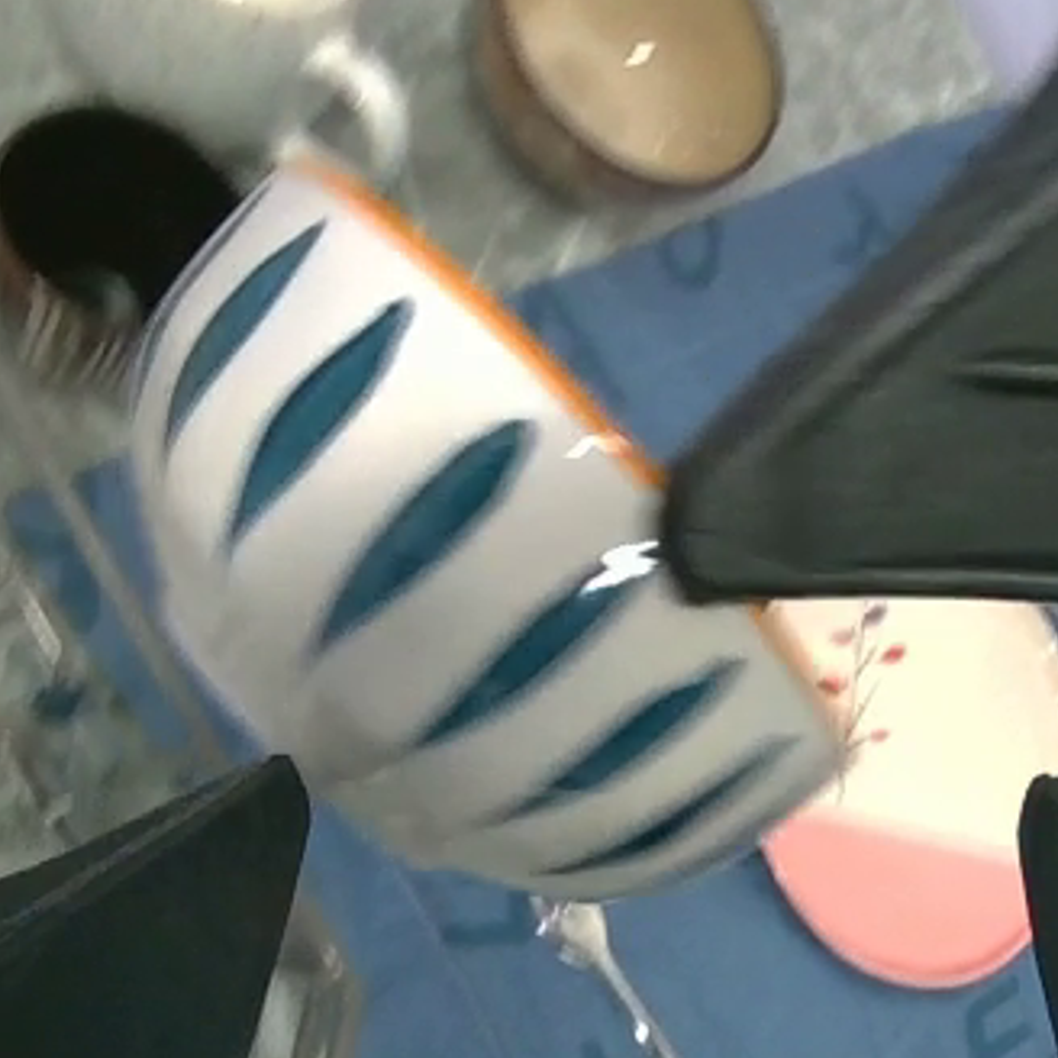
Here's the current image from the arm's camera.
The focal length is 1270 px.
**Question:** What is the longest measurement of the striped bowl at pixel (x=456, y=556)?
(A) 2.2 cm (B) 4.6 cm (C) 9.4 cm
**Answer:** C

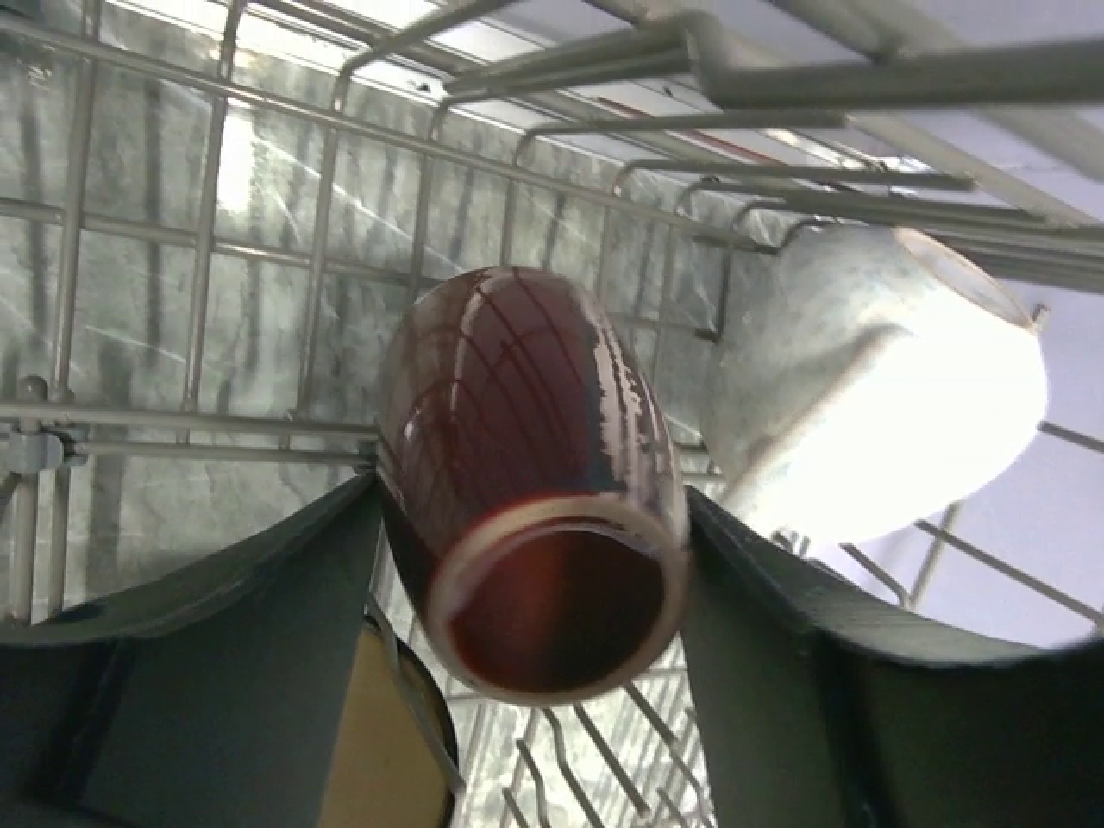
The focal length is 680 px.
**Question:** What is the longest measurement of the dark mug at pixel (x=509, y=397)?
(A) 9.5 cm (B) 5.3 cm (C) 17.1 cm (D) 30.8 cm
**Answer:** A

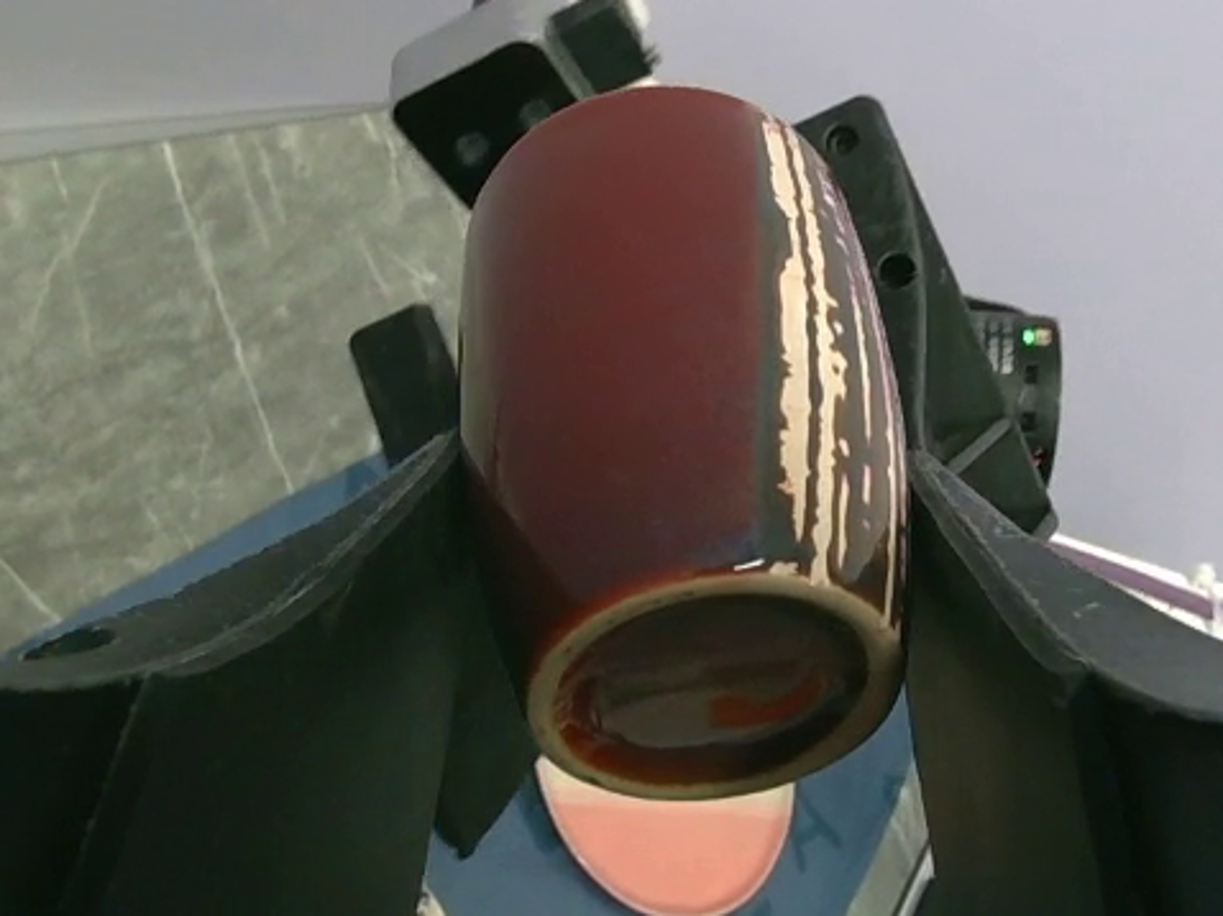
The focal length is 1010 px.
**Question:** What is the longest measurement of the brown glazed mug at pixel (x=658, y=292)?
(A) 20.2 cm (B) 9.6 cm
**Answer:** B

